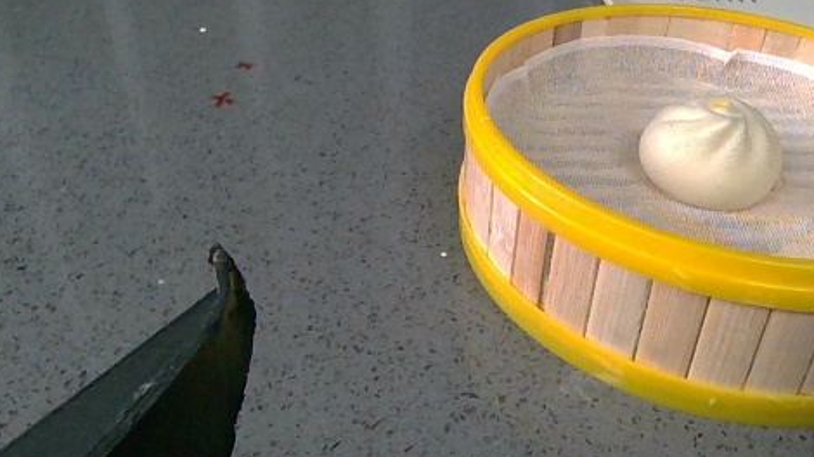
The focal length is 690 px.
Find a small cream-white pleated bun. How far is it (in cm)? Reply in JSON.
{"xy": [710, 151], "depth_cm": 27.8}
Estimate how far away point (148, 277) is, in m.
0.28
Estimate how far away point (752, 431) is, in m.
0.23
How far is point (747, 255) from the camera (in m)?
0.20
